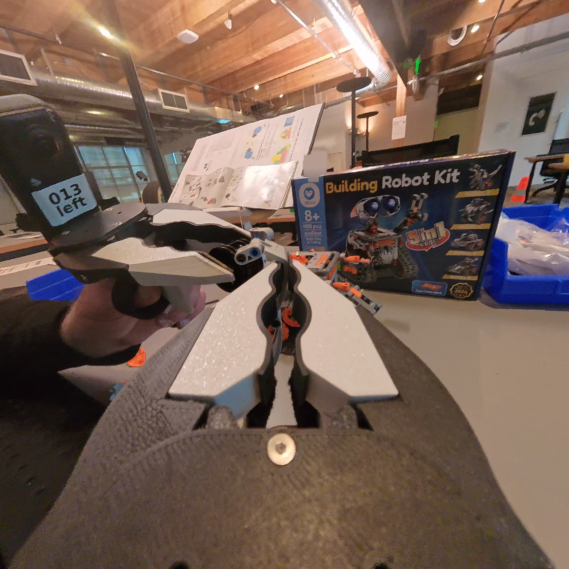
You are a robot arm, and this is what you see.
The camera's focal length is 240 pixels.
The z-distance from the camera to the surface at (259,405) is 0.27m.
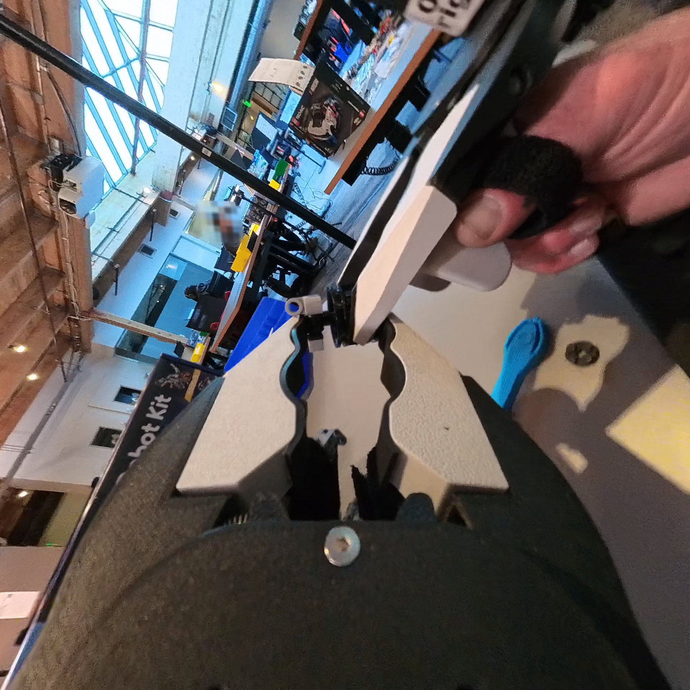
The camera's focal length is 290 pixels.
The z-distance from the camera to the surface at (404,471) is 0.07m.
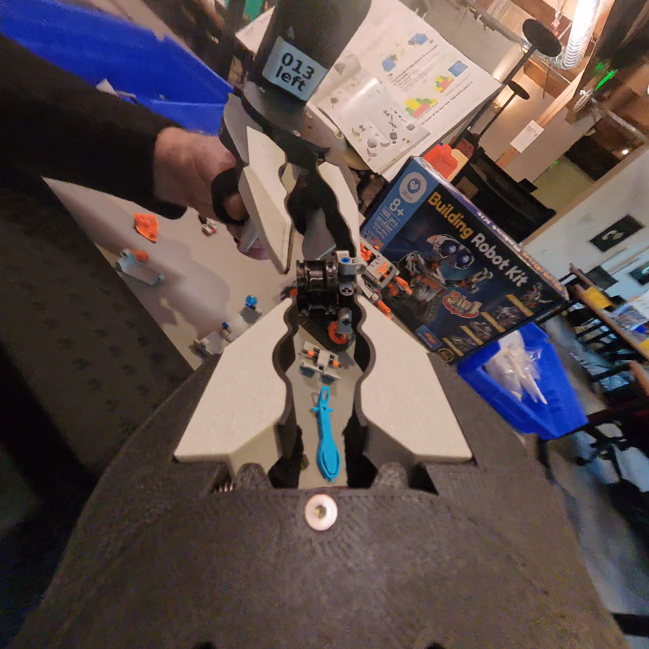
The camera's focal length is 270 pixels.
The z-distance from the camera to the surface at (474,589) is 0.04m.
